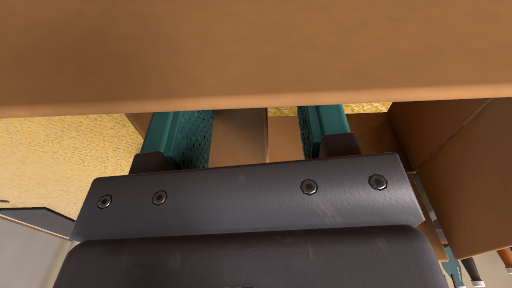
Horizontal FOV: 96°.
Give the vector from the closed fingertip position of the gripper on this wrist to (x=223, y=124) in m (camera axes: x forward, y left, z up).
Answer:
(0.020, 0.017, -0.018)

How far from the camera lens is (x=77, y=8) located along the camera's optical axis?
0.219 ft

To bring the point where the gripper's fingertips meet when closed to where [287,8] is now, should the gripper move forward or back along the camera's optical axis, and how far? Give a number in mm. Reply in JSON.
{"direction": "back", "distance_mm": 68}

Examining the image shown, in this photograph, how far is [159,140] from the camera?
0.090 meters

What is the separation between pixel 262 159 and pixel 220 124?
3.5cm

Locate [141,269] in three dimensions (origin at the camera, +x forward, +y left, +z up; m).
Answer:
(0.057, 0.028, -0.031)

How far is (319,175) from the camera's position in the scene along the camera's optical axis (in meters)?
0.065

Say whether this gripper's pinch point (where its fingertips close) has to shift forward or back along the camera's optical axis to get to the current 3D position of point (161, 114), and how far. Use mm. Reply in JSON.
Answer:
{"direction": "back", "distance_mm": 30}

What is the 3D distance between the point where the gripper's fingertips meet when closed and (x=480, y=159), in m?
0.161

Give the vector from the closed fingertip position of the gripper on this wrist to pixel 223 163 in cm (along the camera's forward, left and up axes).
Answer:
(7.6, 2.5, -4.8)

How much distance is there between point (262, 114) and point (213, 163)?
0.121 m

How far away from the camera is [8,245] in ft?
5.921

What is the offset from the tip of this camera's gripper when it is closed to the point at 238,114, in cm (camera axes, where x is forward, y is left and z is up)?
(0.0, 0.6, -1.4)

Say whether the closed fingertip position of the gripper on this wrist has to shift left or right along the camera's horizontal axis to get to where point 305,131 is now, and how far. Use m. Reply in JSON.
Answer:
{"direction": "right", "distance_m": 0.024}

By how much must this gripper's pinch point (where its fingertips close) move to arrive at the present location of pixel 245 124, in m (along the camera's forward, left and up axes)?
(0.003, 0.002, -0.020)

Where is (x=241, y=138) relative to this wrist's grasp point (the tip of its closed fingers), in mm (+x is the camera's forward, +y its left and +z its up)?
(19, 6, -27)

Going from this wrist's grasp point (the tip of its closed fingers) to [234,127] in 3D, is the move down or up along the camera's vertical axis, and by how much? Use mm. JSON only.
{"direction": "down", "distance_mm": 20}

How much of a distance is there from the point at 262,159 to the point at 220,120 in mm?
37

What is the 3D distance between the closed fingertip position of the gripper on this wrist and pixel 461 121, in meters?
0.157

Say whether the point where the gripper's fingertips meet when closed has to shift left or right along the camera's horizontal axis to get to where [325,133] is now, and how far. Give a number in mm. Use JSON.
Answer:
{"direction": "right", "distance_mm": 27}
